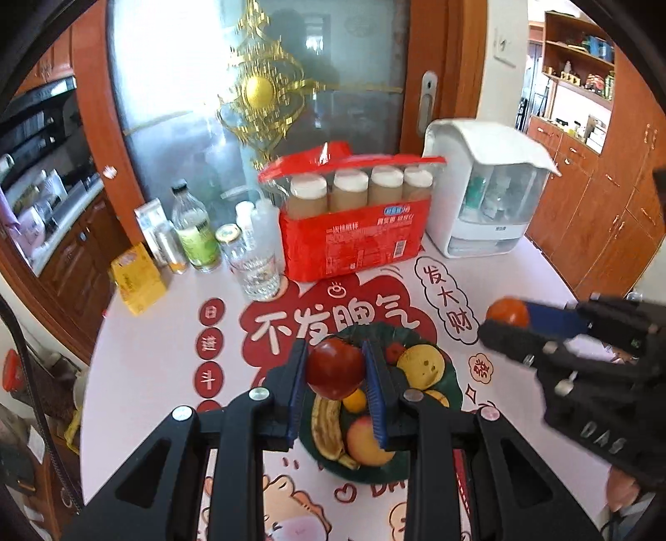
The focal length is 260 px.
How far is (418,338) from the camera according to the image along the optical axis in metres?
0.375

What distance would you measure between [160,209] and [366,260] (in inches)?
18.26

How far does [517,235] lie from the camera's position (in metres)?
0.473

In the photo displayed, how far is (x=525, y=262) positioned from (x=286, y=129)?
0.651 m

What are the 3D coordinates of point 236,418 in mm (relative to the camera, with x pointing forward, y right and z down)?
(65, -28, 41)

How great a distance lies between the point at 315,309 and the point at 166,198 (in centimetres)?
42.1

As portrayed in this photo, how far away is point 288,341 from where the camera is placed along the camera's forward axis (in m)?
0.400

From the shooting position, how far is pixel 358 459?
0.805 feet

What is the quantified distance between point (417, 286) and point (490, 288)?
174 mm

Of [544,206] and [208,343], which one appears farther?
[544,206]

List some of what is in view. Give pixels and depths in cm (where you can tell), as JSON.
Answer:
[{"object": "small orange", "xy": [355, 399]}, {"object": "printed cloth", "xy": [165, 353], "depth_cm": 37.2}, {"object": "drinking glass", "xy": [258, 275]}, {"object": "yellow carton", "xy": [138, 279], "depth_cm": 42.8}, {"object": "peach-coloured fruit", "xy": [366, 442], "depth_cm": 24.5}, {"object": "dark green plate", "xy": [374, 474], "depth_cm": 24.7}]

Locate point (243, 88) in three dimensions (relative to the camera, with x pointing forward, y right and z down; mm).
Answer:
(355, -164, -362)

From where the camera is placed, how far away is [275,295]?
1.522 ft

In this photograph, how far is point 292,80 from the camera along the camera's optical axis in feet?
1.202

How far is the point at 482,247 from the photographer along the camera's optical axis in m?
0.519

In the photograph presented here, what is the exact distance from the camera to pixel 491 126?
13.44 inches

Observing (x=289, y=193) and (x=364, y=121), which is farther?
(x=364, y=121)
